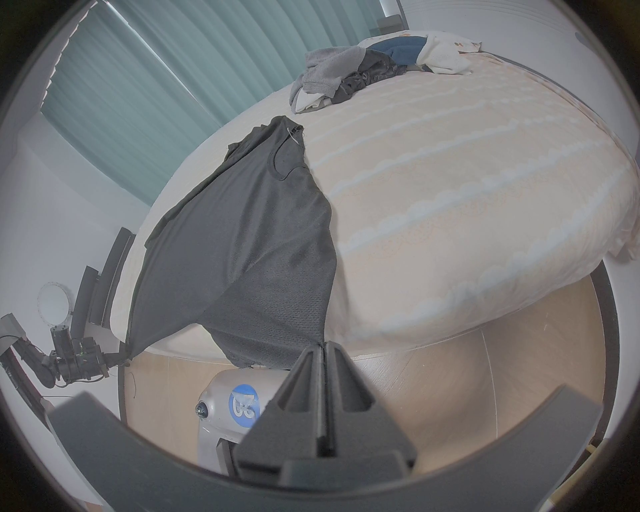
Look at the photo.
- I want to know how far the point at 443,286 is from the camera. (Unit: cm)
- 10.8 cm
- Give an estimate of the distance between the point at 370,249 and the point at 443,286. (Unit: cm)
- 6.4 cm
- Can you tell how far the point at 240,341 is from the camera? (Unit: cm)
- 14.2 cm
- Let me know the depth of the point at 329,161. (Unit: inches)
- 8.6 in
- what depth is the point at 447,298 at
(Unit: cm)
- 10.7 cm
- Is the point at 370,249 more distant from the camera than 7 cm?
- yep
